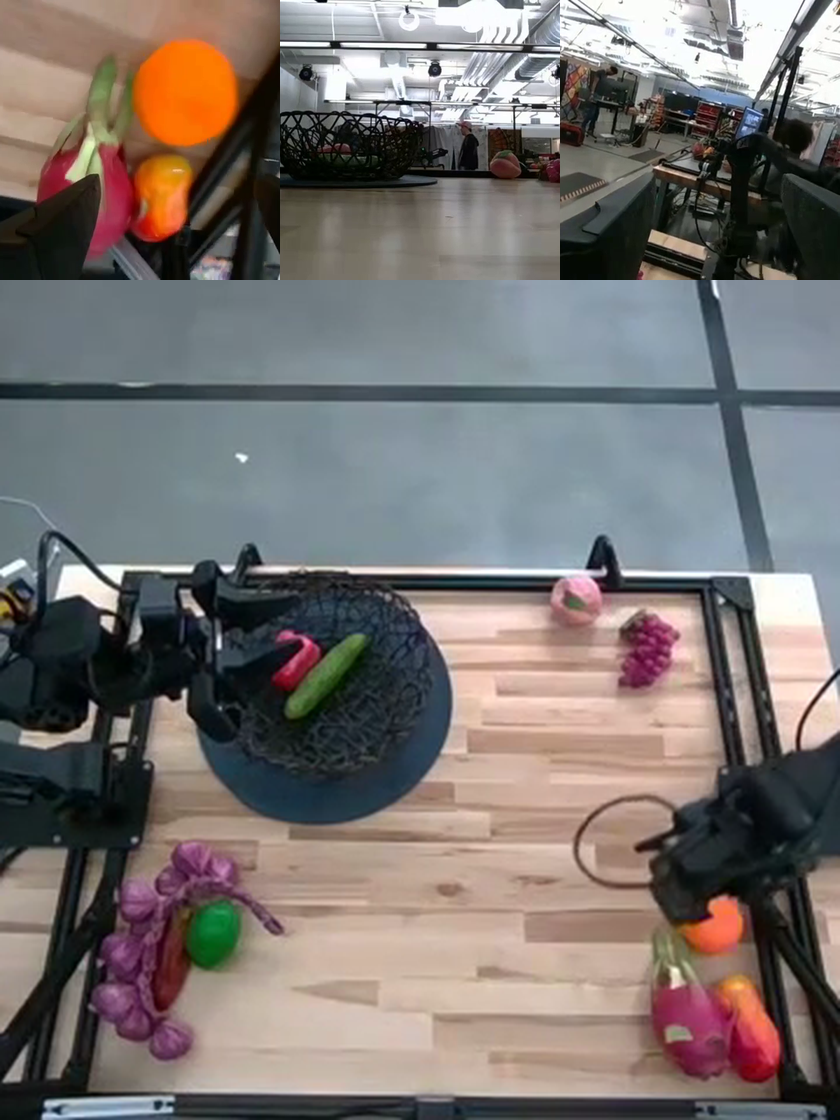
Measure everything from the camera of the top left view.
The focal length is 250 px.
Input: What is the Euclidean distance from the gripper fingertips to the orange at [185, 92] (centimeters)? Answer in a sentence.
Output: The Euclidean distance from the gripper fingertips to the orange at [185, 92] is 8.3 cm.
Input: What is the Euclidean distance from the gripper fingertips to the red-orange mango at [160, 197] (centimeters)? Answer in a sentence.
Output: The Euclidean distance from the gripper fingertips to the red-orange mango at [160, 197] is 13.8 cm.
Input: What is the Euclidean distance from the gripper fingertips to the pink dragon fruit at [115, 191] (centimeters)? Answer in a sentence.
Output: The Euclidean distance from the gripper fingertips to the pink dragon fruit at [115, 191] is 11.8 cm.
